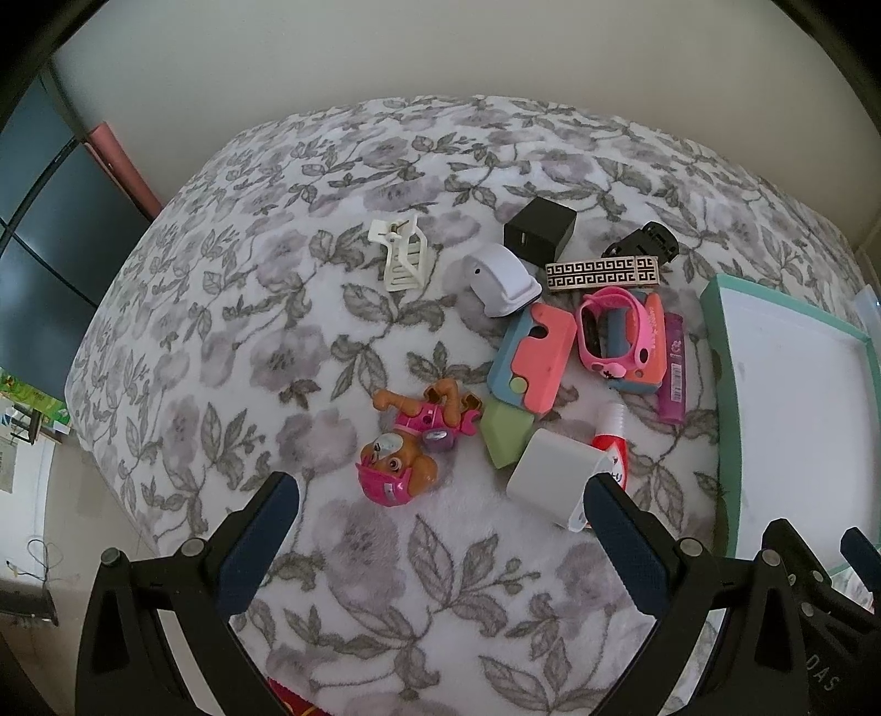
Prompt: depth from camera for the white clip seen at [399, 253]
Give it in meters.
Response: ~0.222 meters.

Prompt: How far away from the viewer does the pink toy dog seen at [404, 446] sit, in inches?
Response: ~6.9 inches.

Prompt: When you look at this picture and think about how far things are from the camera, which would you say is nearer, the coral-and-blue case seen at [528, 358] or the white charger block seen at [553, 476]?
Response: The white charger block.

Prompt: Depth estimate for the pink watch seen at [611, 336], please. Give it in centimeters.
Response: ~19.6 centimeters.

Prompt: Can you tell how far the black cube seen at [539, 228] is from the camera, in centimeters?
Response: ~21.7 centimeters.

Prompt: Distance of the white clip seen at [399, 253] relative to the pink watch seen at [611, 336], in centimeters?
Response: ~15.2 centimeters.

